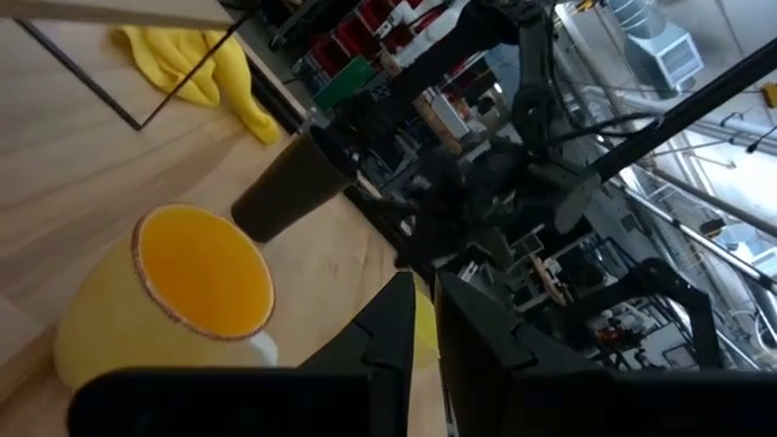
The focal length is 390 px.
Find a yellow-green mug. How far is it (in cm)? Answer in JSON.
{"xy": [154, 295], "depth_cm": 17.2}
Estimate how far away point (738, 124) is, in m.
2.78
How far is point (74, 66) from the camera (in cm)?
36.8
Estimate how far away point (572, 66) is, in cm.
396.0
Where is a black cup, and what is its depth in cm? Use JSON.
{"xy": [311, 171], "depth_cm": 39.4}
